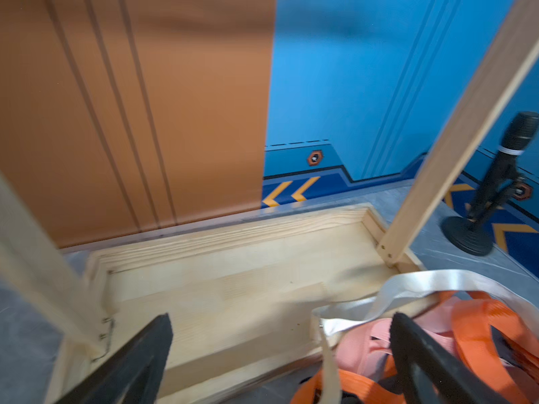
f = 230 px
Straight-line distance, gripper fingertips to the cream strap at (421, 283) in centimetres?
37.4 cm

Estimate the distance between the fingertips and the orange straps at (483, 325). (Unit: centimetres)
34.7 cm

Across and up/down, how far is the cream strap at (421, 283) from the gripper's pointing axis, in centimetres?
right 23.2 cm, down 20.1 cm

